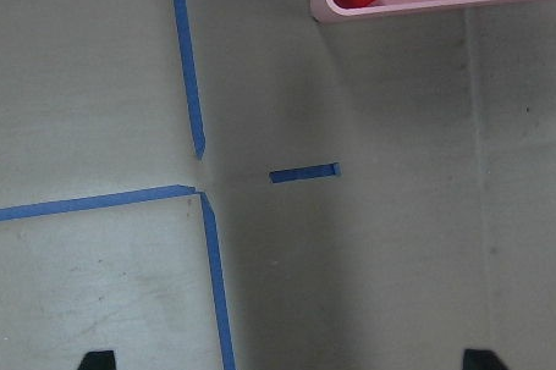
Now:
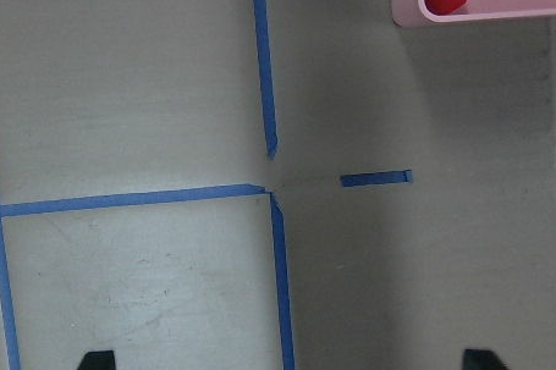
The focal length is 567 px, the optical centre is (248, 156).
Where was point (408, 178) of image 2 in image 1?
[336, 171]
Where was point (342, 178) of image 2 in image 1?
[272, 175]
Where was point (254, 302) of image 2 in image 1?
[191, 303]
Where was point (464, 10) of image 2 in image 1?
[379, 3]
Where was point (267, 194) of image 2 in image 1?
[197, 194]
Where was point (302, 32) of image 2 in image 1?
[224, 31]
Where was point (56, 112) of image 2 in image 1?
out of view
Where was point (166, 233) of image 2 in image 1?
[98, 239]
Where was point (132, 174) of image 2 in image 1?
[59, 180]
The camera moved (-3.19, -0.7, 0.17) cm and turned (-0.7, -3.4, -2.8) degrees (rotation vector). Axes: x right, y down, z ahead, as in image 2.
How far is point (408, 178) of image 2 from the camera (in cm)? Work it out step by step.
Same point in image 1: (336, 171)
Lens distortion: small
Without the rotation = (336, 171) rotated by (0.7, 3.4, 2.8) degrees = (370, 169)
Disparity in x = 370 - 408 = -38 px
Pixels from centre = 370 - 248 = 122 px
Depth = (focal length · move right - pixels from centre · move ahead) / disparity = (567 · (-3.19) - 122 · 0.17) / (-38) = (-1808.73 - 20.74) / (-38) = -1829.47 / (-38) = 48.1 cm
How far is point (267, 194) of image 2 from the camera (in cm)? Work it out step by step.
Same point in image 1: (197, 194)
Lens distortion: small
Without the rotation = (197, 194) rotated by (0.7, 3.4, 2.8) degrees = (229, 185)
Disparity in x = 229 - 267 = -38 px
Pixels from centre = 229 - 248 = -19 px
Depth = (focal length · move right - pixels from centre · move ahead) / disparity = (567 · (-3.19) - (-19) · 0.17) / (-38) = (-1808.73 - (-3.23)) / (-38) = -1805.5 / (-38) = 47.5 cm
